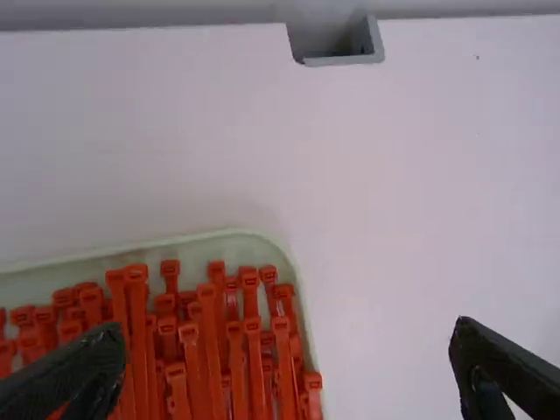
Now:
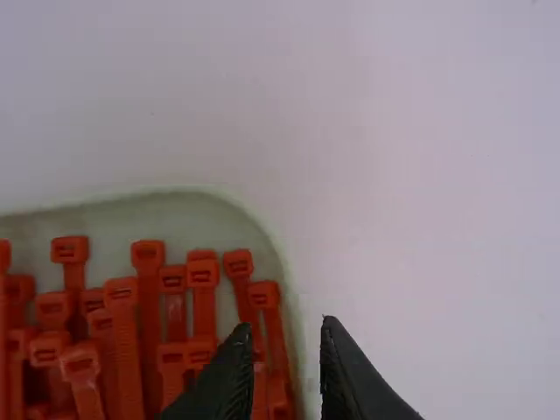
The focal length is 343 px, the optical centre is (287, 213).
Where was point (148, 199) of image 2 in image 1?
[215, 237]
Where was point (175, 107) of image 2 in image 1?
[225, 179]
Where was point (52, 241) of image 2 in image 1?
[161, 263]
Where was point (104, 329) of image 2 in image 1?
[196, 314]
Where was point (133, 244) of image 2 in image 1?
[208, 263]
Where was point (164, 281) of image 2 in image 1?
[227, 285]
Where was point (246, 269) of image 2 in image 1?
[273, 277]
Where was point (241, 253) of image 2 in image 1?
[270, 267]
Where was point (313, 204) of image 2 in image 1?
[309, 236]
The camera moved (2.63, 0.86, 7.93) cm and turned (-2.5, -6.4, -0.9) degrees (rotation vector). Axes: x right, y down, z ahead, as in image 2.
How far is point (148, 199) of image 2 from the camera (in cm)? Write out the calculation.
Same point in image 1: (215, 237)
Lens distortion: small
Corrected for the turn = (215, 237) rotated by (2.5, 6.4, 0.9) degrees = (254, 221)
Disparity in x = 254 - 148 = 106 px
Pixels from centre = 254 - 287 = -33 px
Depth = (focal length * move right - pixels from centre * move ahead) / disparity = (343 * 2.63 - (-33) * 7.93) / 106 = (902.09 - (-261.69)) / 106 = 1163.78 / 106 = 11.0 cm
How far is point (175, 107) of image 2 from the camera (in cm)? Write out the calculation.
Same point in image 1: (225, 179)
Lens distortion: small
Corrected for the turn = (225, 179) rotated by (2.5, 6.4, 0.9) degrees = (264, 164)
Disparity in x = 264 - 175 = 89 px
Pixels from centre = 264 - 287 = -23 px
Depth = (focal length * move right - pixels from centre * move ahead) / disparity = (343 * 2.63 - (-23) * 7.93) / 89 = (902.09 - (-182.39)) / 89 = 1084.48 / 89 = 12.2 cm
